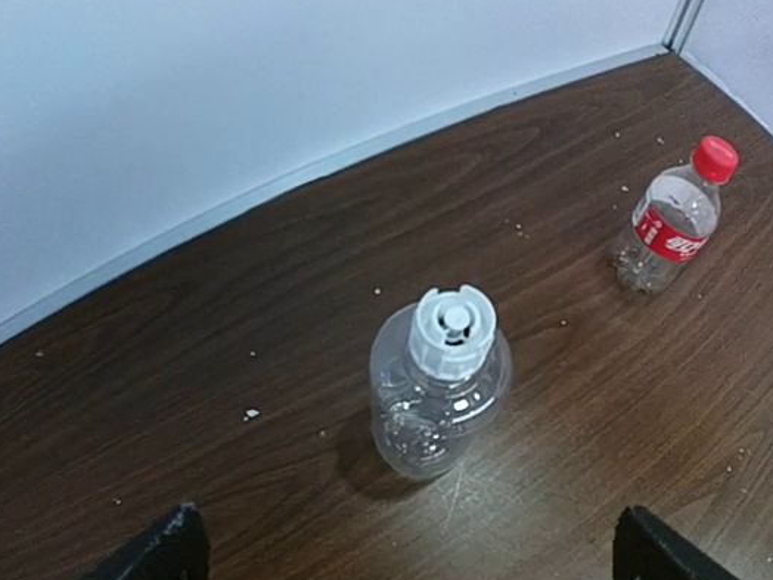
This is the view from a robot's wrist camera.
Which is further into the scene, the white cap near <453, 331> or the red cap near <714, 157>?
red cap
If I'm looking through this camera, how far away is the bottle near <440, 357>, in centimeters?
18.7
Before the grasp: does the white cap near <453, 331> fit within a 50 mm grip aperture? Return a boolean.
True
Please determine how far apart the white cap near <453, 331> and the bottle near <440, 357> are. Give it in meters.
0.012
